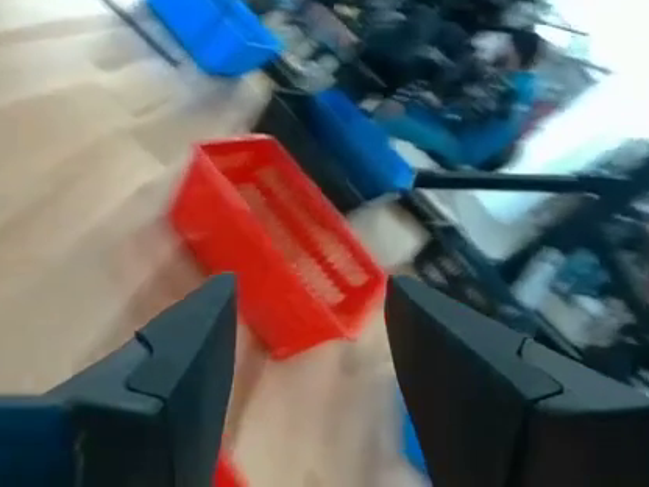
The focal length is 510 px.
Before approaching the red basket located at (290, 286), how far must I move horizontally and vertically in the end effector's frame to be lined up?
left by 1 millimeter and down by 92 millimeters
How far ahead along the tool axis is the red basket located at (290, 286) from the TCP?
175 millimeters
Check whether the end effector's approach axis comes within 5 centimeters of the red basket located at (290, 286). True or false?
false
